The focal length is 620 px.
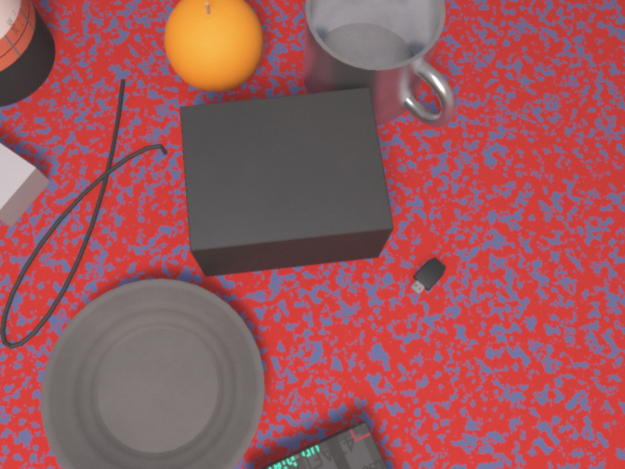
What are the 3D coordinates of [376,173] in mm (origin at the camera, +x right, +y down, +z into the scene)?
(39, -37, 383)

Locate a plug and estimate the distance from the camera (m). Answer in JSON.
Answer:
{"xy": [428, 275], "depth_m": 0.434}

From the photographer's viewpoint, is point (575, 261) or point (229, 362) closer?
point (229, 362)

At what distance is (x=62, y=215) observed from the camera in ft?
1.443

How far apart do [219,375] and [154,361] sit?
0.044m

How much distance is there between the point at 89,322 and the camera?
1.333ft

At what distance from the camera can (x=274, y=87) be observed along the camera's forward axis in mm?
478

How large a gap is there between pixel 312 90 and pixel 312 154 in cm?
9.4

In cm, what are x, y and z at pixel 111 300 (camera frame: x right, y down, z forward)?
(-13.3, 4.3, 40.9)

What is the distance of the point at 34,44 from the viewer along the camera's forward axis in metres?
0.444

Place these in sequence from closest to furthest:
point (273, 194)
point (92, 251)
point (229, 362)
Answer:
point (273, 194), point (229, 362), point (92, 251)

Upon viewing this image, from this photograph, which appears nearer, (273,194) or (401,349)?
(273,194)

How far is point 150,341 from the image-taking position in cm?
41.6

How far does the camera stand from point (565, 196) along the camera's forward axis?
460 millimetres

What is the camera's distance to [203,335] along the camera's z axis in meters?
0.415

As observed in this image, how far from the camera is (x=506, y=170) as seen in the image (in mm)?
464

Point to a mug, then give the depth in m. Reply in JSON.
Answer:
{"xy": [378, 45], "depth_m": 0.487}

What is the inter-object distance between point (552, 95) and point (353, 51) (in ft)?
0.510

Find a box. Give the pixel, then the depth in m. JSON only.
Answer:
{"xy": [284, 181], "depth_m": 0.380}

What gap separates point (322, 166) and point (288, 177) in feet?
0.072
